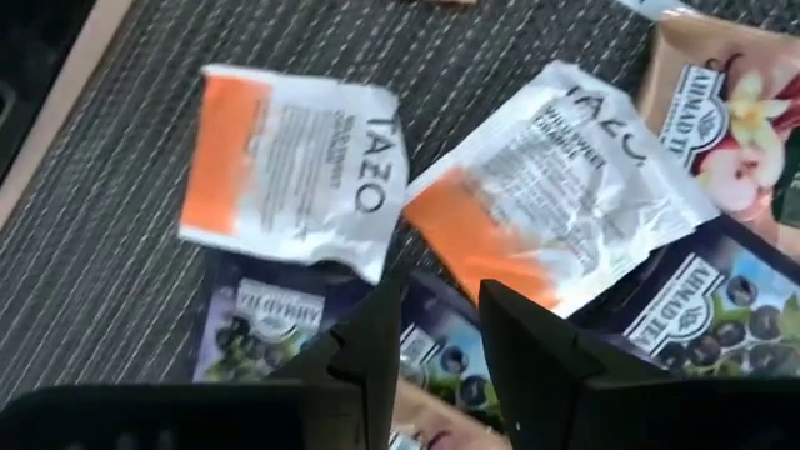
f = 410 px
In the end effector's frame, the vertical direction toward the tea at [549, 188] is up.
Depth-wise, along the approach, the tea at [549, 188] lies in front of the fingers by 1.1 inches.
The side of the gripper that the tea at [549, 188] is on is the right.
